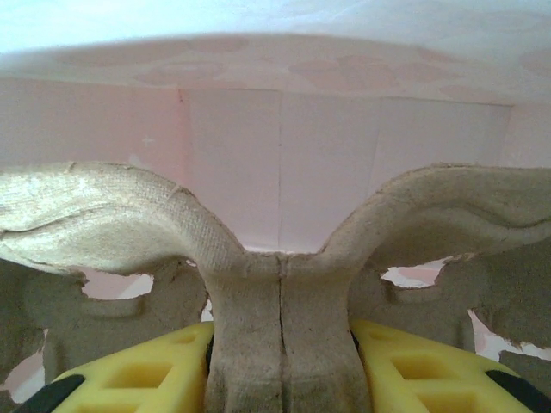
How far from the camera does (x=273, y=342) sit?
67mm

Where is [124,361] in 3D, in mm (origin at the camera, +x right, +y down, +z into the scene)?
(-31, 32, 68)

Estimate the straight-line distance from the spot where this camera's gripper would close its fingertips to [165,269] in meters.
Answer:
0.043

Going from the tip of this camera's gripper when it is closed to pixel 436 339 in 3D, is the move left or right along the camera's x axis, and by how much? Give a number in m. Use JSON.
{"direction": "right", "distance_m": 0.046}

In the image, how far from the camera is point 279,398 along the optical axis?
62mm

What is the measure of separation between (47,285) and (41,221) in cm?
3.4

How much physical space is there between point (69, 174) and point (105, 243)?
2.2 cm

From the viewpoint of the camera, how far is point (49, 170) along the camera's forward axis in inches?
2.85

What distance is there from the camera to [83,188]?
73 millimetres

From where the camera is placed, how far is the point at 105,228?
81mm

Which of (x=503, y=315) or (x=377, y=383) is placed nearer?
(x=377, y=383)

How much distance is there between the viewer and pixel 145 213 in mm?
75

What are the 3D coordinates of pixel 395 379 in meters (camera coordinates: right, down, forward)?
(0.021, 0.031, 0.060)

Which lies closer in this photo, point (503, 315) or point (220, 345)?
point (220, 345)

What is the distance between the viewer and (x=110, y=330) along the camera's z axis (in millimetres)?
101

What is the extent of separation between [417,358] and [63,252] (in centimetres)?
8.8

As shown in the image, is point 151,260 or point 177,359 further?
point 151,260

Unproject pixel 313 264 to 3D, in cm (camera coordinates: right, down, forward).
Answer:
(0.7, 1.2, 7.0)

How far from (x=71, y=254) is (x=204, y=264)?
42 mm

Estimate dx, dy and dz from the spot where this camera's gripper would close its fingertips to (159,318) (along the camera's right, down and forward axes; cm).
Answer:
(-3.8, -0.1, 1.0)

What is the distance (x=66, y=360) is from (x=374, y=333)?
0.090 m

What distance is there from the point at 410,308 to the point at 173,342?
2.58 inches

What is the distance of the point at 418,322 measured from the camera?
3.83 inches

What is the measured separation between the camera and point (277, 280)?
2.77 inches
